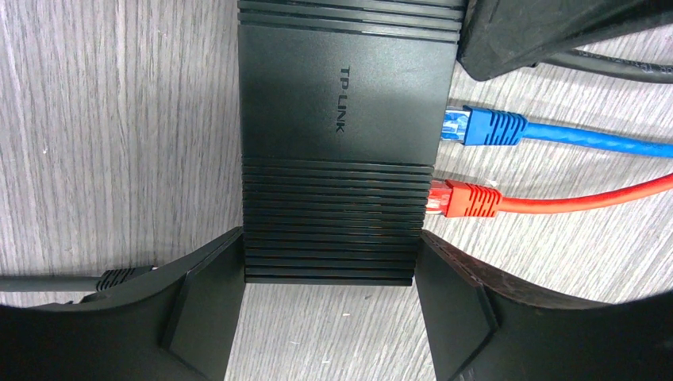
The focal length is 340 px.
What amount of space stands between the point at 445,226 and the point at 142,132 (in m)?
0.133

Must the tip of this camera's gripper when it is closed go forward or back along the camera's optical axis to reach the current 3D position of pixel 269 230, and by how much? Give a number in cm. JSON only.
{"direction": "back", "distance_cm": 2.8}

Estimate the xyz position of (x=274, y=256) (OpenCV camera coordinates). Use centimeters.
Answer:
(-2.3, 2.4, 12.6)

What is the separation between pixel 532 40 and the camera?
92mm

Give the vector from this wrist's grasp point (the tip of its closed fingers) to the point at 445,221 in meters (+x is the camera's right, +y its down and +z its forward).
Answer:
(0.053, -0.004, 0.007)

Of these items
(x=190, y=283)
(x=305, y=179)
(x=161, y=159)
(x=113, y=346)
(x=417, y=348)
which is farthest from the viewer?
(x=417, y=348)

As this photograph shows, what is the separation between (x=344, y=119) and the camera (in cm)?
10.8

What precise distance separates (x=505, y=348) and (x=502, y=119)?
8.1 cm

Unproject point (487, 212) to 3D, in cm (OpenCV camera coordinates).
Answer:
(6.1, 0.9, 13.8)

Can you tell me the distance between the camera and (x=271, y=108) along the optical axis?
10.5 cm

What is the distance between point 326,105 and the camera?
106 mm

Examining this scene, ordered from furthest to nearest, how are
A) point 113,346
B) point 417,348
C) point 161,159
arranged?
point 417,348, point 161,159, point 113,346

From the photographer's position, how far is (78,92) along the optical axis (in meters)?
0.123

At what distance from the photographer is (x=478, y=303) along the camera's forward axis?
8.1 cm

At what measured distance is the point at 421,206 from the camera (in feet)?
0.402

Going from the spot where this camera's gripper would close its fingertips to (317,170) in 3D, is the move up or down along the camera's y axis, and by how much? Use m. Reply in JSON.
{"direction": "up", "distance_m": 0.025}

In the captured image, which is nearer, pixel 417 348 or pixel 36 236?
pixel 36 236

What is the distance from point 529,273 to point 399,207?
0.098 metres

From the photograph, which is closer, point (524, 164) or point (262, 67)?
point (262, 67)

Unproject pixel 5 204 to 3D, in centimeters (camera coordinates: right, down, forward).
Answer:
(-13.4, 0.5, 13.8)

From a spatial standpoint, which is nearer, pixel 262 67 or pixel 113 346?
pixel 113 346

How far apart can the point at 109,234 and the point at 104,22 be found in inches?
3.32

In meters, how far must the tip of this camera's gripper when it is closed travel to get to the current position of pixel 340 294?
0.039

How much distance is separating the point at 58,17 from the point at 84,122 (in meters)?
0.035

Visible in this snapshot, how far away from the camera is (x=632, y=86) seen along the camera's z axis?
0.450 ft

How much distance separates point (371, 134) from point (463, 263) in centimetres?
4.8

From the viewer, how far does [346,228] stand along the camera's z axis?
0.403 feet
